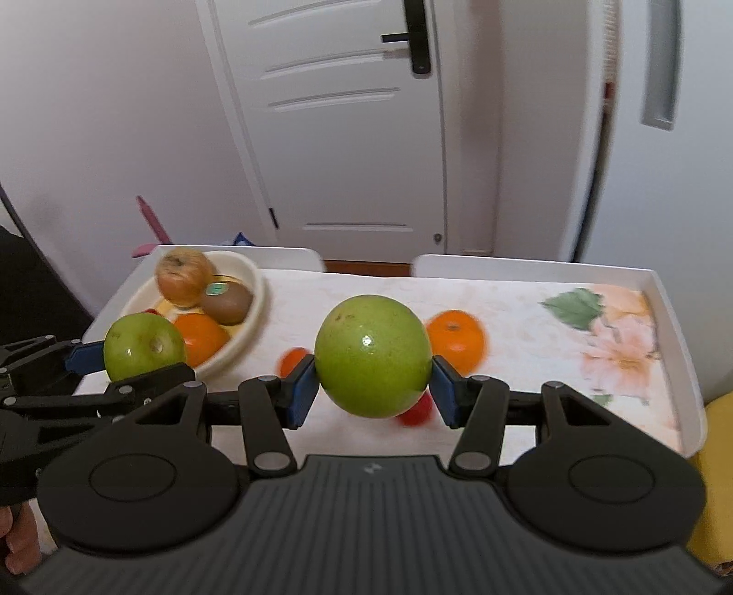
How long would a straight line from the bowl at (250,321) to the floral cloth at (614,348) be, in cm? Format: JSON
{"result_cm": 35.6}

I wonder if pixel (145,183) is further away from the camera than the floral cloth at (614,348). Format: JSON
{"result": true}

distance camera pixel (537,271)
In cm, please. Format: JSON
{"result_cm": 32.1}

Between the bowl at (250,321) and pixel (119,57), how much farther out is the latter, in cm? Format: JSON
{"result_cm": 30.4}

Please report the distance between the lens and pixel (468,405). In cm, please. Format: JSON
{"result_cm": 9.5}

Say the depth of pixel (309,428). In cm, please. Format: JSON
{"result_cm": 26.1}

